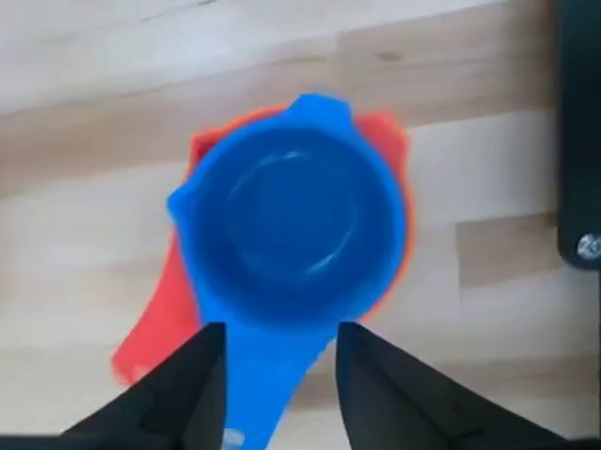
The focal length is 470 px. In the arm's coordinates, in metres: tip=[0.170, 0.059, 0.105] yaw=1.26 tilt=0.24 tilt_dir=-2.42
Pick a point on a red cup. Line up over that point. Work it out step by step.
Red cup: at (149, 330)
Spot straight below the gripper: (306, 274)
Gap right in the image ≈ -0.063 m
Gap up in the image ≈ -0.027 m
Image right, in the arm's axes = (cos(yaw), sin(yaw)) = (cos(1.26), sin(1.26)) = (0.306, 0.952)
Image up, in the arm's axes = (-sin(yaw), cos(yaw)) = (-0.952, 0.306)
Move = gap right × image right + gap up × image up = -0.063 × (0.306, 0.952) + (-0.027) × (-0.952, 0.306) = (0.006, -0.068) m
New position = tip + move = (0.170, 0.059) + (0.006, -0.068) = (0.176, -0.009) m
Length of the move = √(0.006² + (-0.068)²) = 0.068 m
Already lined up (within 0.02 m)? 0.068 ≥ 0.02, so no
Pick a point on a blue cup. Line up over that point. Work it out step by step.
Blue cup: at (299, 225)
Spot straight below the gripper: (306, 274)
Gap right in the image ≈ -0.004 m
Gap up in the image ≈ 0.018 m
Image right, in the arm's axes = (cos(yaw), sin(yaw)) = (cos(1.26), sin(1.26)) = (0.306, 0.952)
Image up, in the arm's axes = (-sin(yaw), cos(yaw)) = (-0.952, 0.306)
Move = gap right × image right + gap up × image up = -0.004 × (0.306, 0.952) + 0.018 × (-0.952, 0.306) = (-0.018, 0.002) m
New position = tip + move = (0.170, 0.059) + (-0.018, 0.002) = (0.152, 0.061) m
Length of the move = √((-0.018)² + 0.002²) = 0.018 m
Already lined up (within 0.02 m)? 0.018 < 0.02, so yes
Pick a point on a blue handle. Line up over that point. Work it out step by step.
Blue handle: at (270, 400)
Spot straight below the gripper: (306, 274)
Gap right in the image ≈ -0.012 m
Gap up in the image ≈ -0.050 m
Image right, in the arm's axes = (cos(yaw), sin(yaw)) = (cos(1.26), sin(1.26)) = (0.306, 0.952)
Image up, in the arm's axes = (-sin(yaw), cos(yaw)) = (-0.952, 0.306)
Move = gap right × image right + gap up × image up = -0.012 × (0.306, 0.952) + (-0.050) × (-0.952, 0.306) = (0.044, -0.027) m
New position = tip + move = (0.170, 0.059) + (0.044, -0.027) = (0.214, 0.032) m
Length of the move = √(0.044² + (-0.027)²) = 0.052 m
Already lined up (within 0.02 m)? 0.052 ≥ 0.02, so no
